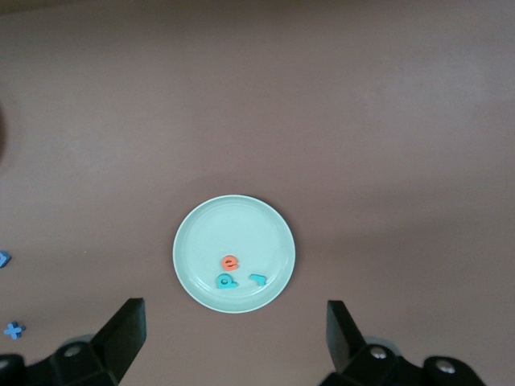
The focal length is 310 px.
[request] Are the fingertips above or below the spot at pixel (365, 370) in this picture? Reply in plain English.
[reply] In the picture, the fingertips are above the spot at pixel (365, 370).
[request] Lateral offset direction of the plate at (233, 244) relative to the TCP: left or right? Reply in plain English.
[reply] Pretty sure it's left.
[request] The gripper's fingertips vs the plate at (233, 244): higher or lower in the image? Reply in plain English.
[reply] In the image, the gripper's fingertips appear lower than the plate at (233, 244).
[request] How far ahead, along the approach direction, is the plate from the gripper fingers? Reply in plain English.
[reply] Approx. 35.7 cm.
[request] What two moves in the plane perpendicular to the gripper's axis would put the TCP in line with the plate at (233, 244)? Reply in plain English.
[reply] Shift 2.9 cm left and 6.7 cm down.
